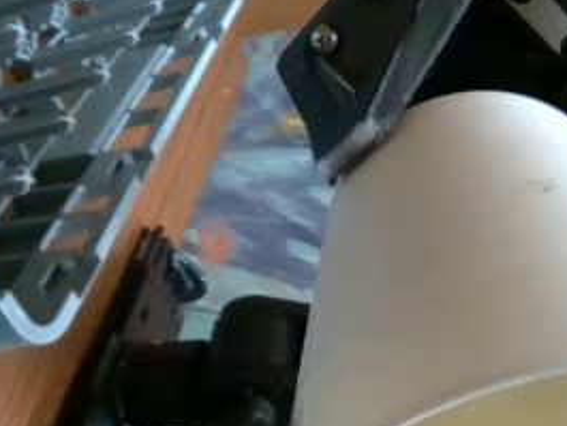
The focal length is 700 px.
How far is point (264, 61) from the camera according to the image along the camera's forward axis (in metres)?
0.91

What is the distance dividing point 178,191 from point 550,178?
59.1cm

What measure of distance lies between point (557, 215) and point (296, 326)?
378 mm

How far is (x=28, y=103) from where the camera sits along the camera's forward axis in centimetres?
44.3

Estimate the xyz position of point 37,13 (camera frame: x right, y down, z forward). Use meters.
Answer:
(-0.170, -0.138, 0.480)

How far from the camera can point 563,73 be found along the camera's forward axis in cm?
17.6

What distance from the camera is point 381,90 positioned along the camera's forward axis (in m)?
0.13

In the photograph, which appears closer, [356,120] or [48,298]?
[356,120]

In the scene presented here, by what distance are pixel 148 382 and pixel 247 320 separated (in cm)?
8.1

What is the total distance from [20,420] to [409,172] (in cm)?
38.9

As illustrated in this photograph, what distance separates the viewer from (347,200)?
0.12m

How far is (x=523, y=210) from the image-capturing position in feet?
0.31

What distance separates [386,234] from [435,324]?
25mm

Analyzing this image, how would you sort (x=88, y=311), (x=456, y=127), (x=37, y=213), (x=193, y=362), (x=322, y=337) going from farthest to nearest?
1. (x=88, y=311)
2. (x=193, y=362)
3. (x=37, y=213)
4. (x=456, y=127)
5. (x=322, y=337)

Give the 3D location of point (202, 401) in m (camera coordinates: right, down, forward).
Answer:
(-0.051, 0.119, 0.441)

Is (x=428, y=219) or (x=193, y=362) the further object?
(x=193, y=362)

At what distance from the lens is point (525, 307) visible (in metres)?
0.08

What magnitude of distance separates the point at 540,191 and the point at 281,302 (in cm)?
38.8

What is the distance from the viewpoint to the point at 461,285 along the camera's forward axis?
83 millimetres

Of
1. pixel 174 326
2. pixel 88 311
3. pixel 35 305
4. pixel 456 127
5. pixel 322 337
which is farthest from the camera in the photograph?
pixel 174 326

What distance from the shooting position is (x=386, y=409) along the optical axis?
0.07 meters

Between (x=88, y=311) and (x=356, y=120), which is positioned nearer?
(x=356, y=120)

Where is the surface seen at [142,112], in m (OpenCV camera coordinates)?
(-0.101, -0.072, 0.497)
